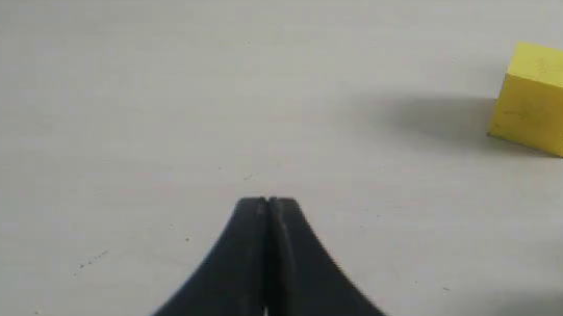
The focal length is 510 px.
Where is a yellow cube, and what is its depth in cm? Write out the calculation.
Pixel: (549, 86)
Edges: (530, 147), (560, 49)
Size in the image = sqrt((560 - 530)^2 + (147 - 49)^2) = 102 px
Real size ≈ 8.2 cm
Depth = focal length * real size / size in the image = 510 * 8.2 / 102 = 41.0 cm
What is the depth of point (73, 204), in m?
0.358
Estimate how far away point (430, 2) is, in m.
0.639
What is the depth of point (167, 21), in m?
0.590
